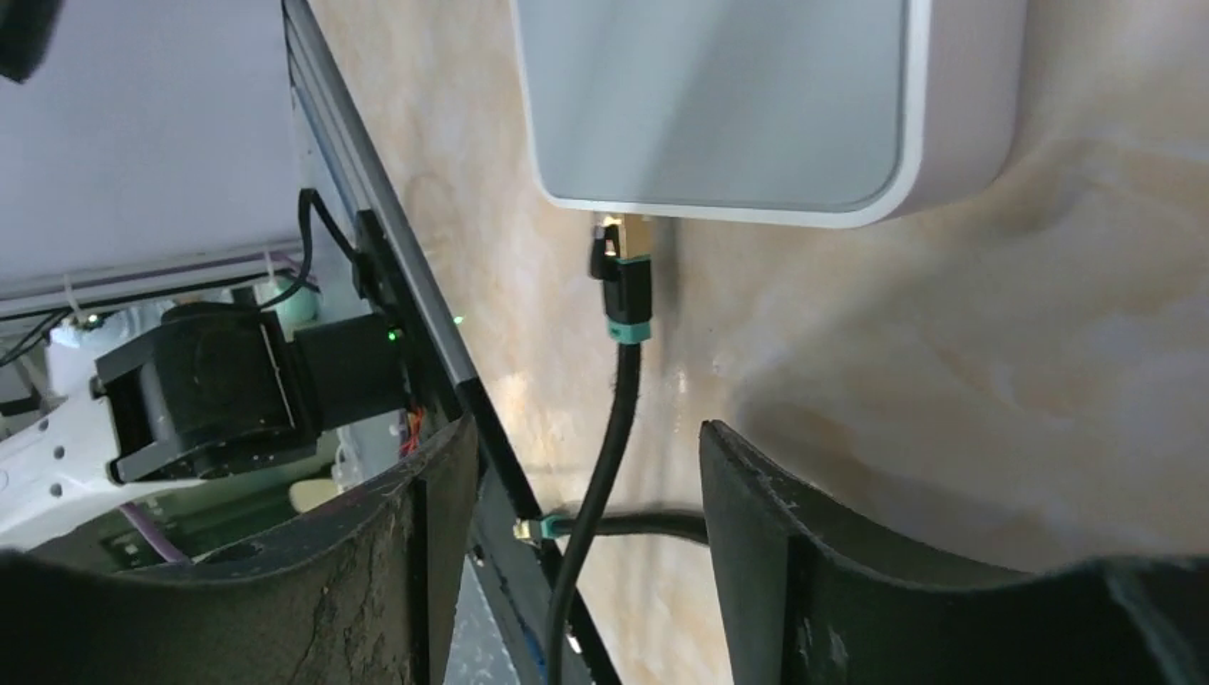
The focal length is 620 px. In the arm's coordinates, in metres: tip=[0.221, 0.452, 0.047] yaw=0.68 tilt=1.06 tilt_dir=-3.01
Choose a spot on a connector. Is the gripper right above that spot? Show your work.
Connector: at (623, 234)
Going straight down, the gripper lands at: (687, 399)
Error right in the image ≈ -0.006 m
Error up in the image ≈ 0.045 m
Image right, in the arm's axes = (cos(yaw), sin(yaw)) = (cos(0.68), sin(0.68)) = (0.778, 0.629)
Image up, in the arm's axes = (-sin(yaw), cos(yaw)) = (-0.629, 0.778)
Move = error right × image right + error up × image up = -0.006 × (0.778, 0.629) + 0.045 × (-0.629, 0.778) = (-0.033, 0.031) m
Target = tip + move = (0.221, 0.452) + (-0.033, 0.031) = (0.188, 0.483) m
Length of the move = √((-0.033)² + 0.031²) = 0.045 m
Lined up (within 0.02 m)? 0.045 ≥ 0.02, so no
